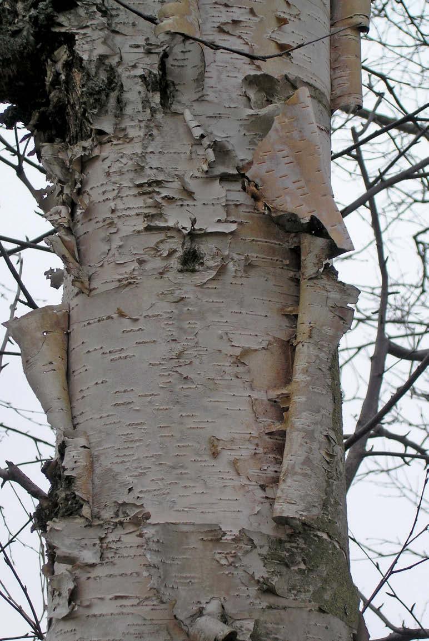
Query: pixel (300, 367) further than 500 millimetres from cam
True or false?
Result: true
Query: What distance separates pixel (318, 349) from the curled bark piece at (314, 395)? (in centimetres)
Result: ~5.3 centimetres
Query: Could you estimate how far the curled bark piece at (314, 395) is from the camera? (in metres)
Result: ~1.213 metres
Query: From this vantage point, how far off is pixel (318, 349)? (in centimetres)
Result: ~123.0 centimetres
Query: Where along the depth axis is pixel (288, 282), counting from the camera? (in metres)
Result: ~1.251 metres
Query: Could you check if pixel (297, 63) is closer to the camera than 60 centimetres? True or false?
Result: false
